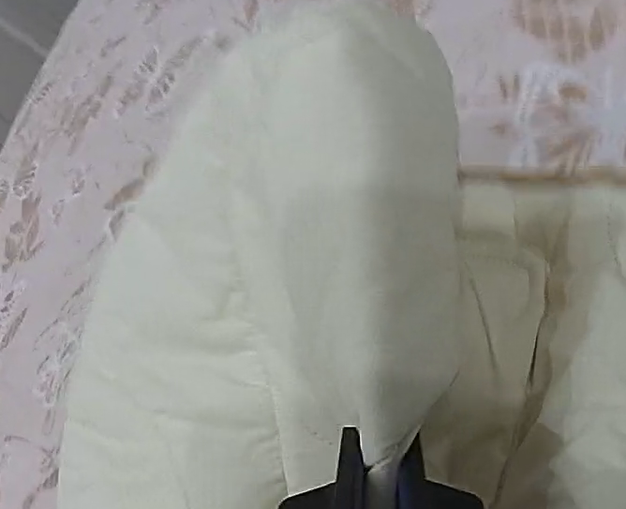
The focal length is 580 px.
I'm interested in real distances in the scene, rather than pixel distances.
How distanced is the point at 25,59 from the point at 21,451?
4.714ft

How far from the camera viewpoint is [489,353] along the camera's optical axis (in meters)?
0.141

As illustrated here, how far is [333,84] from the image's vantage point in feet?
0.437

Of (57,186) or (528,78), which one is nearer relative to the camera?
(528,78)

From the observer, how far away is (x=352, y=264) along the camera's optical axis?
0.122 metres

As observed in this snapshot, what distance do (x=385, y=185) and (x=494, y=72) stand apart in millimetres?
223

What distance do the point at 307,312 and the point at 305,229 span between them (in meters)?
0.019

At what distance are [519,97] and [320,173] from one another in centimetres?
20.3

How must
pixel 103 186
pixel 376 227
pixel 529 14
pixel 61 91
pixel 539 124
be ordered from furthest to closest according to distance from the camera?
pixel 61 91 > pixel 103 186 > pixel 529 14 > pixel 539 124 > pixel 376 227

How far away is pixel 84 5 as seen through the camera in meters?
0.953

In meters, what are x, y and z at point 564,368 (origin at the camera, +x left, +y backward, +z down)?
(-0.064, -0.136, 0.029)

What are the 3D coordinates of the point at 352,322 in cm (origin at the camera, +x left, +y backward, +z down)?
(-0.8, -12.0, 1.4)

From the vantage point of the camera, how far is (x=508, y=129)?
286 millimetres

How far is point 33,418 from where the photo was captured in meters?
0.451

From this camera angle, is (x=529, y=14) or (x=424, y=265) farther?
(x=529, y=14)

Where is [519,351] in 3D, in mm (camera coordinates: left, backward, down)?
(-53, -142, 25)

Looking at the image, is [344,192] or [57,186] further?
[57,186]

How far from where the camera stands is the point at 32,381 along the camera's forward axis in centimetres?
47.6

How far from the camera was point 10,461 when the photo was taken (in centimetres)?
44.6

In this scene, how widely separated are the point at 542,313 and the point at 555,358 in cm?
1.4

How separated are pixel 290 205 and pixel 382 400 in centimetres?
5.1

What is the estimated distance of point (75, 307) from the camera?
479mm

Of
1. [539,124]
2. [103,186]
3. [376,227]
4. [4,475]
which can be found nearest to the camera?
[376,227]
